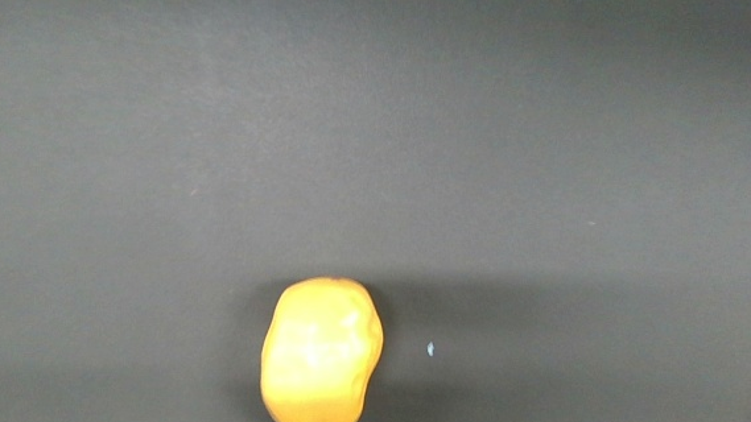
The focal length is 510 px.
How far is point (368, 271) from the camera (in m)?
0.305
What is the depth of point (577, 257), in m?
0.304
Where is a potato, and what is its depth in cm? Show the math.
Position in the image: (321, 359)
Edge pixels: (264, 339), (372, 375)
Size in the image = √((372 - 264)² + (375 - 339)²) = 114 px
Real size ≈ 6.1 cm
Distance = focal length · real size / size in the image = 510 · 6.1 / 114 = 27.3 cm
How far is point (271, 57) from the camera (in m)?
0.287
